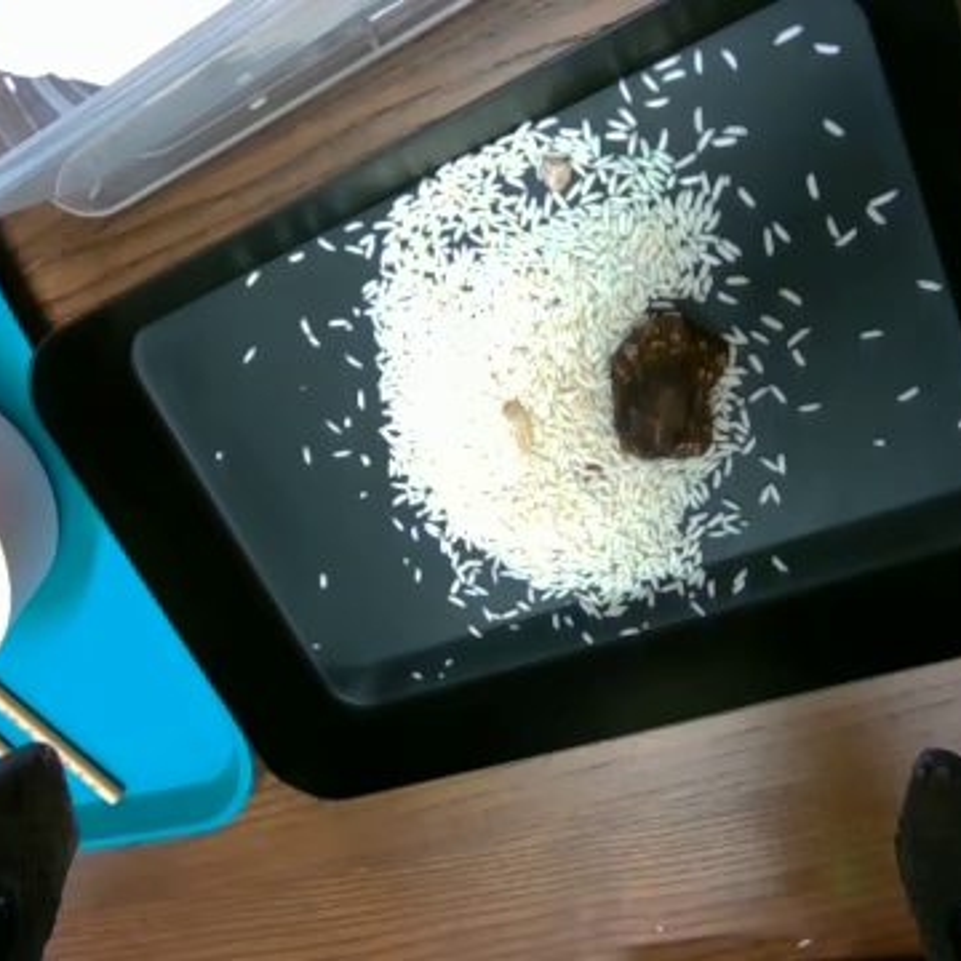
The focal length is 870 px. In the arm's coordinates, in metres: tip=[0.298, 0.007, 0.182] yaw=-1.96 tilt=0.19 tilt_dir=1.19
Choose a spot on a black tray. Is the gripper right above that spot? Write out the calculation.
Black tray: pixel (930, 535)
Spot straight below the gripper: (603, 342)
Gap right in the picture ≈ 0.104 m
Gap up in the picture ≈ -0.056 m
Picture right, in the arm's axes = (cos(yaw), sin(yaw)) = (cos(-1.96), sin(-1.96)) = (-0.379, -0.925)
Picture up, in the arm's axes = (-sin(yaw), cos(yaw)) = (0.925, -0.379)
Move = gap right · picture right + gap up · picture up = 0.104 · (-0.379, -0.925) + (-0.056) · (0.925, -0.379) = (-0.091, -0.075) m
Goal = tip + move = (0.298, 0.007) + (-0.091, -0.075) = (0.207, -0.068) m
Distance to move = √((-0.091)² + (-0.075)²) = 0.118 m
Lined up (within 0.02 m)? 0.118 ≥ 0.02, so no
